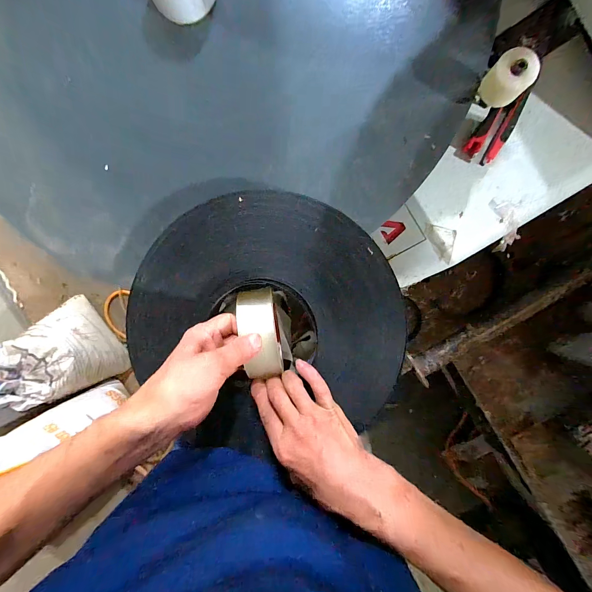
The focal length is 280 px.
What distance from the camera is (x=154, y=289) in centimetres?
34.4

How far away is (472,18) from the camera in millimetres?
320

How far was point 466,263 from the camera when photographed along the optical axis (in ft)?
2.145

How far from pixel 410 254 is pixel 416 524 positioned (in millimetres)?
320

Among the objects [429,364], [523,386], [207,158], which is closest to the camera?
[207,158]

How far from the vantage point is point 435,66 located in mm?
330

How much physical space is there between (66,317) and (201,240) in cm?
126.9

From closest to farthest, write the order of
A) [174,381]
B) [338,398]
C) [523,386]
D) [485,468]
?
[174,381], [338,398], [523,386], [485,468]

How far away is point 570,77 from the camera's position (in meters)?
0.348

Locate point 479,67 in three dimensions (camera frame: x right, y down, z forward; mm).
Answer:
(209, -261, 324)

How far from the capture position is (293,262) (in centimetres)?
33.1

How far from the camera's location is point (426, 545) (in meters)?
0.240

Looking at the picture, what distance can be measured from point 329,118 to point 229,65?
14.3cm

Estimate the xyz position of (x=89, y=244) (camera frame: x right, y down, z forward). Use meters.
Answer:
(-0.278, -0.069, 0.382)

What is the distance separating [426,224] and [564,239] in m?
0.458

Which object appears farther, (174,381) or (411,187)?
(411,187)

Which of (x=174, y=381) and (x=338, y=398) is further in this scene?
(x=338, y=398)

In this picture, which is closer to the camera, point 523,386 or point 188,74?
point 188,74

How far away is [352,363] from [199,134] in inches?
13.58

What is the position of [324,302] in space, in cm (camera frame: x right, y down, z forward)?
(3.3, 0.8, 33.5)

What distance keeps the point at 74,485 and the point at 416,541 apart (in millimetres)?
289

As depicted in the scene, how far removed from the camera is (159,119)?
365 millimetres

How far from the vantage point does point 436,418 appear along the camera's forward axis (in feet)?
4.230
